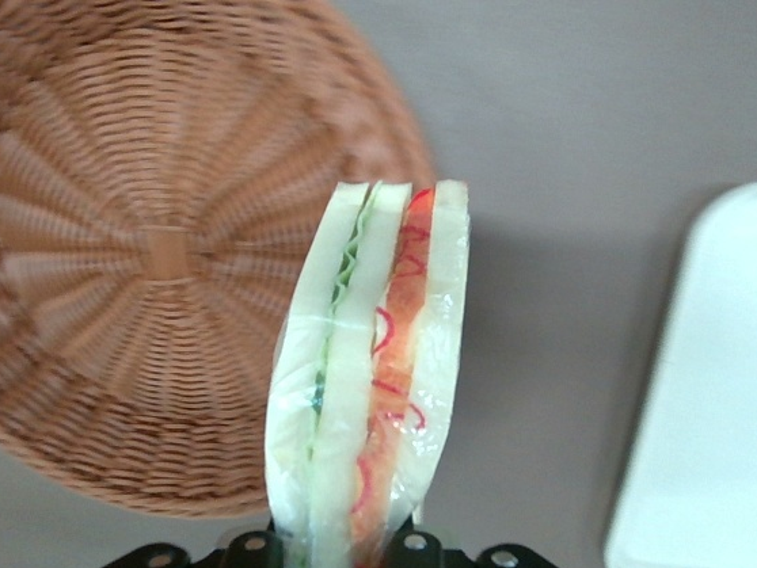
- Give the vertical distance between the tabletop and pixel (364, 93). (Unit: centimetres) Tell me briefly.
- Pixel (364, 93) is 6 cm above the tabletop.
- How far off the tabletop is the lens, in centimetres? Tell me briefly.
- The camera is 29 cm above the tabletop.
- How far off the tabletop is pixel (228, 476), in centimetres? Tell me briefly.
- Measured up from the tabletop, pixel (228, 476) is at 4 cm.
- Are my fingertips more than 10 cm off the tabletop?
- yep
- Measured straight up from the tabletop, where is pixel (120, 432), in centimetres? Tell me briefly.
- Pixel (120, 432) is 2 cm above the tabletop.
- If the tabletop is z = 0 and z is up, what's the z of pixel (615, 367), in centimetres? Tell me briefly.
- Relative to the tabletop, the height of pixel (615, 367) is 0 cm.
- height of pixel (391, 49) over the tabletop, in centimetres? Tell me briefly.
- Pixel (391, 49) is 0 cm above the tabletop.
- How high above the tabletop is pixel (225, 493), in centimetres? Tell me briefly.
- Pixel (225, 493) is 5 cm above the tabletop.
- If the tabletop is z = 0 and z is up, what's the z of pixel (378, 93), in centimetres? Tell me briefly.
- Pixel (378, 93) is 6 cm above the tabletop.
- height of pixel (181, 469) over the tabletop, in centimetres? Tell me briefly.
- Measured up from the tabletop, pixel (181, 469) is at 3 cm.
